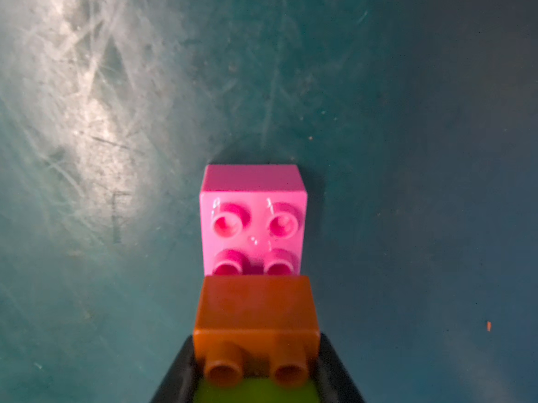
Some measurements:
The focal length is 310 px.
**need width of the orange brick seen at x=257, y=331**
About 1.2 inches.

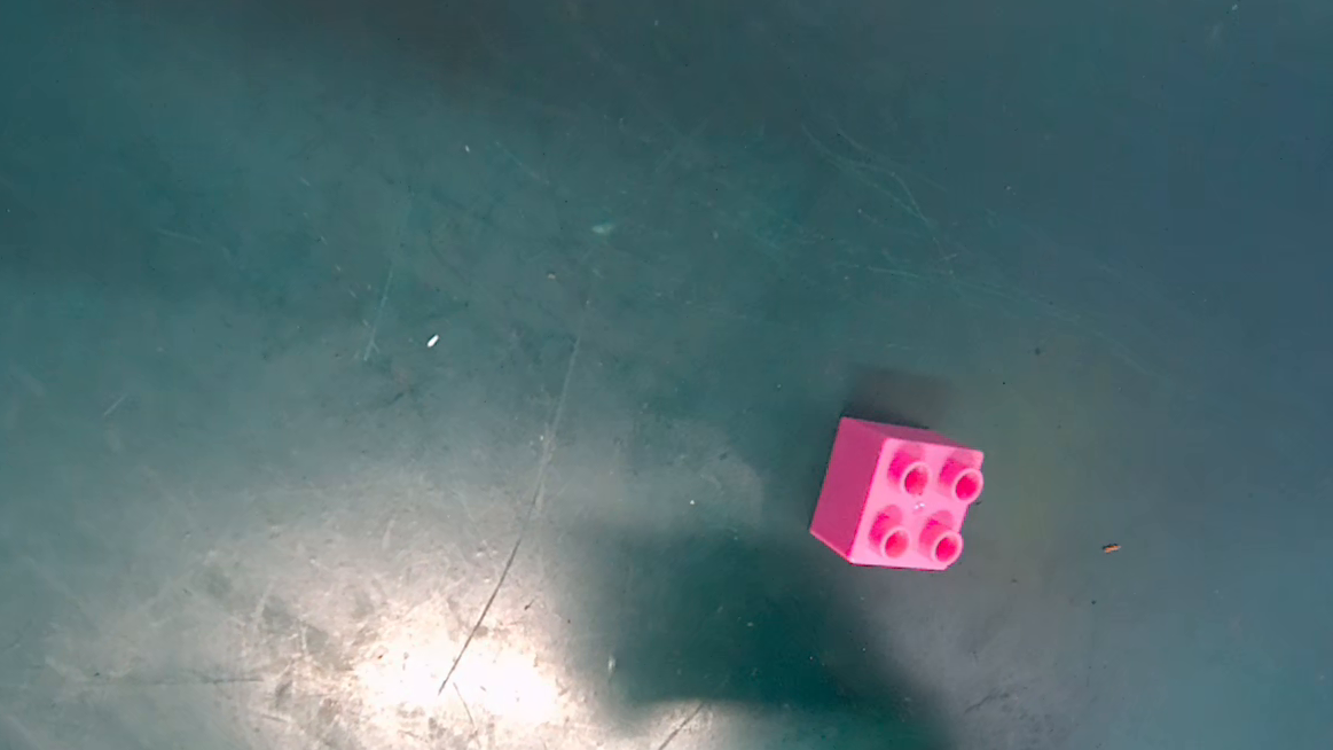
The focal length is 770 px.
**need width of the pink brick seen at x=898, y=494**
About 1.4 inches.

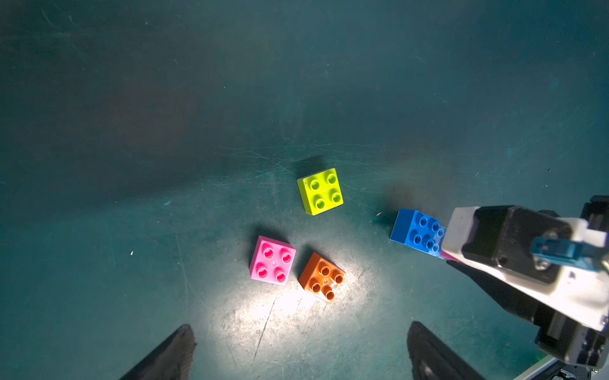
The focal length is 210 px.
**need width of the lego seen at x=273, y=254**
About 1.3 inches.

